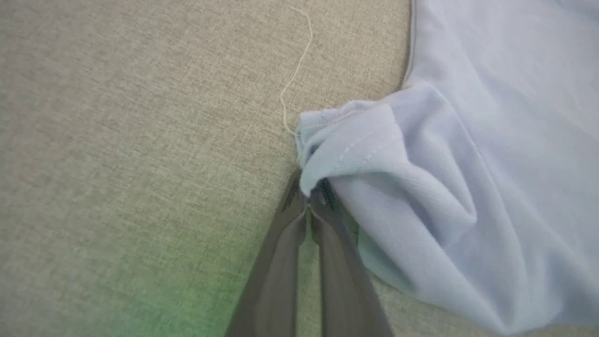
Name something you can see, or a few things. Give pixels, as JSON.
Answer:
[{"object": "loose thread", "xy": [300, 60]}]

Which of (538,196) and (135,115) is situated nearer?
(135,115)

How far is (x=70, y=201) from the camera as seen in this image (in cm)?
8.1

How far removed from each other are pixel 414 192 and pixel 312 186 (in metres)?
0.036

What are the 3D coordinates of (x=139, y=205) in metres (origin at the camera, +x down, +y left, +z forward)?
(0.017, 0.061, 0.086)

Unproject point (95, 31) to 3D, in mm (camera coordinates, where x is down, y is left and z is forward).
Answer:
(-60, 95, 101)

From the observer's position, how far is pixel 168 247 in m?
0.085

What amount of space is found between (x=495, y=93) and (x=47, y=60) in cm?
23.9

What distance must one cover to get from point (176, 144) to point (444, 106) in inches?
4.96

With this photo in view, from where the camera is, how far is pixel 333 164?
0.265 ft

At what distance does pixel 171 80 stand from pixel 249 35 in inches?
1.82

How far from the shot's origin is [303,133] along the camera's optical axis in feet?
0.345

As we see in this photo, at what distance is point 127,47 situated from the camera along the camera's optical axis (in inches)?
4.01

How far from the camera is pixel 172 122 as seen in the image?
0.096 meters

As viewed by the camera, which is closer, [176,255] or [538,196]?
[176,255]

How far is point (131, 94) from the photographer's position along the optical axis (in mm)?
96

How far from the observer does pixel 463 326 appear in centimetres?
10.3

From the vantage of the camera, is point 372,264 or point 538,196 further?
point 538,196
